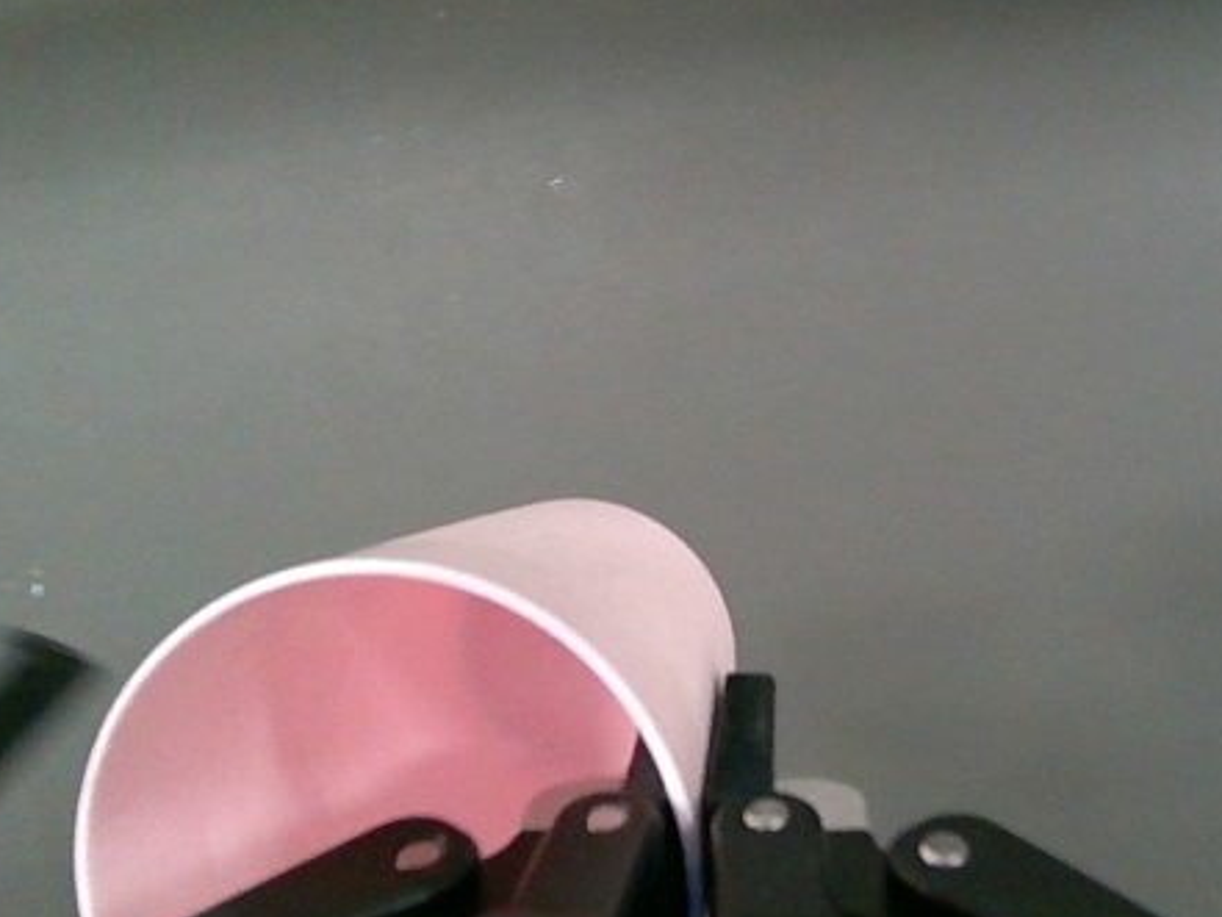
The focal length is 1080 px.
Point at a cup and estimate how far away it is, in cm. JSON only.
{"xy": [455, 674], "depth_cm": 20.7}
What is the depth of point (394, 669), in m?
0.198
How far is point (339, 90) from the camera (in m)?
0.574
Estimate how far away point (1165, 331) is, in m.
0.522
